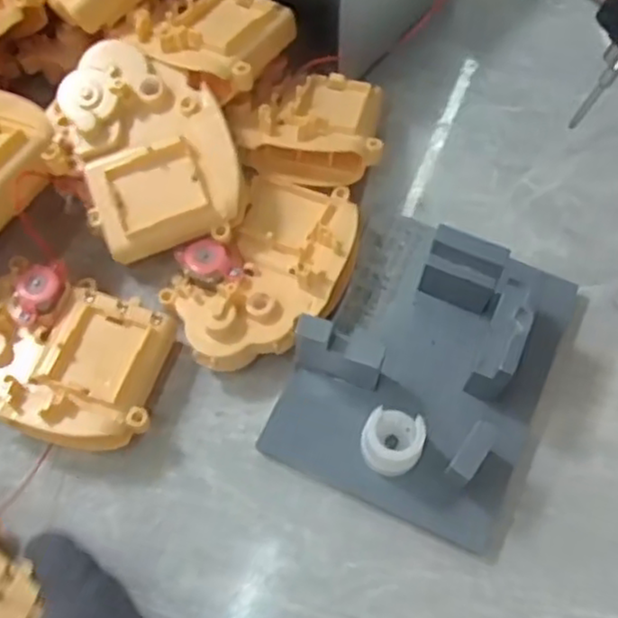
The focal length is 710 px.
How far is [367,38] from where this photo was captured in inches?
16.04

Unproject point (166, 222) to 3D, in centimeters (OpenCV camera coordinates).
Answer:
(-6.3, -3.8, 31.6)

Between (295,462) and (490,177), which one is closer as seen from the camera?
(295,462)

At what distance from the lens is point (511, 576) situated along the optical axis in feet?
0.984

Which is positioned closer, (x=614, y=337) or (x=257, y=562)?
(x=257, y=562)

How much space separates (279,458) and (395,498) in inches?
2.15

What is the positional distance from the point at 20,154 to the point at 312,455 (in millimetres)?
185

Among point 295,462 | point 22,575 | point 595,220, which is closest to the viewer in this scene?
point 22,575

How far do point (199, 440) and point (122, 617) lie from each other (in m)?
0.081

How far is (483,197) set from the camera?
1.236ft

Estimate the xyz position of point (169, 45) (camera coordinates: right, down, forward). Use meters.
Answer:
(-0.065, -0.124, 0.333)

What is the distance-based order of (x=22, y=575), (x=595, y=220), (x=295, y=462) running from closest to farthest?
(x=22, y=575) < (x=295, y=462) < (x=595, y=220)

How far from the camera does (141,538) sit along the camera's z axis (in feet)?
1.022

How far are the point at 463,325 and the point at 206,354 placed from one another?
0.122 meters

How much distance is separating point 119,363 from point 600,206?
10.14 inches

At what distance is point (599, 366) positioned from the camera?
0.337 m

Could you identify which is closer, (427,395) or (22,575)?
(22,575)

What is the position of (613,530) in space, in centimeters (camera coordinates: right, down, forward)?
(13.2, 9.6, 30.5)

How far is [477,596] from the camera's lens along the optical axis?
297mm

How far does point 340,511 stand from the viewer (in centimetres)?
31.1

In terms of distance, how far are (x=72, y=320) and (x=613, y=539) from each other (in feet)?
0.840

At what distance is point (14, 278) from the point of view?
33.2cm

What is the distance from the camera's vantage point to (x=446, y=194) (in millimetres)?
378
